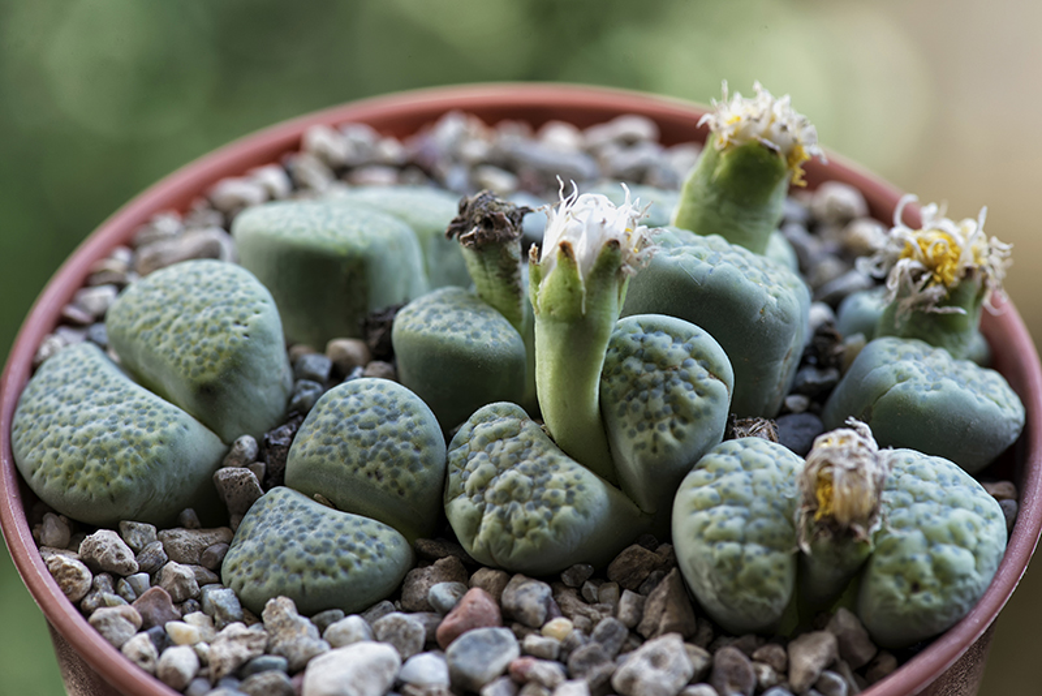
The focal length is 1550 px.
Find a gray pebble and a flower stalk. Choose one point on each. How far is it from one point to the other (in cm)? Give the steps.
Gray pebble: pixel (292, 634), depth ≈ 15.2 cm
Flower stalk: pixel (581, 314), depth ≈ 15.0 cm
Difference across the image ≈ 4.2 cm
Depth difference = 15.2 - 15.0 = 0.2 cm
Straight-line distance = √(difference across the image² + depth difference²) = √(4.2² + 0.2²) = 4.2 cm
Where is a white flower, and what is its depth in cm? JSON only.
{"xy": [937, 260], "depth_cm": 17.4}
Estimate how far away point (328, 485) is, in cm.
16.2
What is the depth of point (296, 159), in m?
0.23
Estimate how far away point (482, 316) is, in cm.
16.9
